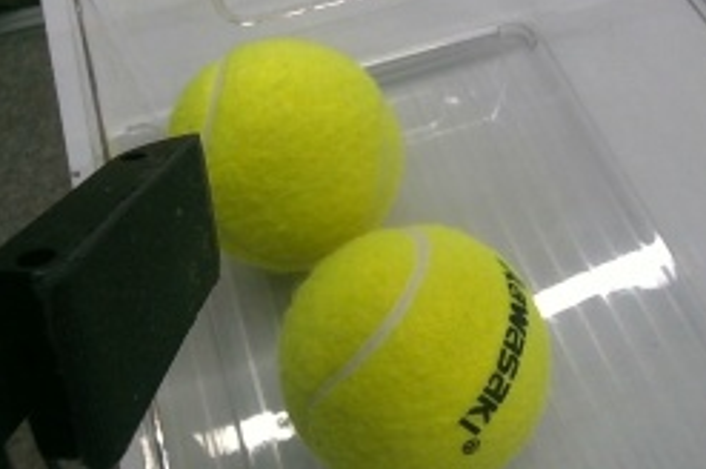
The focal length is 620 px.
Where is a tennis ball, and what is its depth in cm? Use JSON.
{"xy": [413, 336], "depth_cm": 13.3}
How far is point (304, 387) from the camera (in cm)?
14.1
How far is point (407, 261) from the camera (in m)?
0.141
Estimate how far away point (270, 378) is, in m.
0.181
